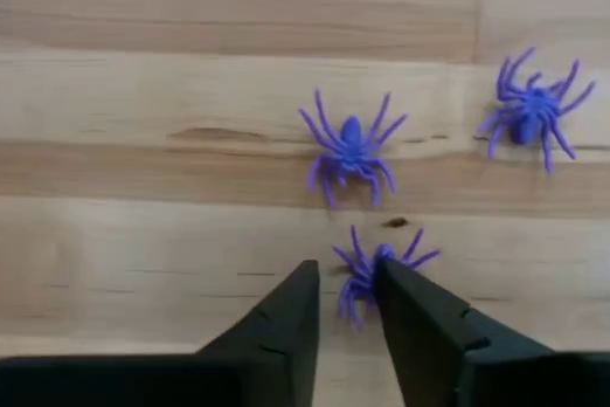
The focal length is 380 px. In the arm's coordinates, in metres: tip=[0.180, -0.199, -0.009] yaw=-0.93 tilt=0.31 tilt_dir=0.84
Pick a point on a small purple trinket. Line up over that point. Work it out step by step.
Small purple trinket: pixel (357, 290)
Spot straight below the gripper: (355, 270)
Gap right in the picture ≈ 0.000 m
Gap up in the picture ≈ -0.006 m
Picture right, in the arm's axes = (cos(yaw), sin(yaw)) = (cos(-0.93), sin(-0.93)) = (0.598, -0.802)
Picture up, in the arm's axes = (-sin(yaw), cos(yaw)) = (0.802, 0.598)
Move = gap right * picture right + gap up * picture up = 0.000 * (0.598, -0.802) + (-0.006) * (0.802, 0.598) = (-0.005, -0.004) m
Goal = tip + move = (0.180, -0.199) + (-0.005, -0.004) = (0.175, -0.203) m
Length of the move = sqrt((-0.005)^2 + (-0.004)^2) = 0.006 m
Already lined up (within 0.02 m)? 0.006 < 0.02, so yes
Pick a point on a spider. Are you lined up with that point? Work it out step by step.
Spider: pixel (531, 111)
Spot straight below the gripper: (355, 270)
Gap right in the picture ≈ 0.051 m
Gap up in the picture ≈ 0.047 m
Picture right, in the arm's axes = (cos(yaw), sin(yaw)) = (cos(-0.93), sin(-0.93)) = (0.598, -0.802)
Picture up, in the arm's axes = (-sin(yaw), cos(yaw)) = (0.802, 0.598)
Move = gap right * picture right + gap up * picture up = 0.051 * (0.598, -0.802) + 0.047 * (0.802, 0.598) = (0.068, -0.013) m
Goal = tip + move = (0.180, -0.199) + (0.068, -0.013) = (0.248, -0.212) m
Length of the move = sqrt(0.068^2 + (-0.013)^2) = 0.069 m
Lined up (within 0.02 m)? 0.069 >= 0.02, so no
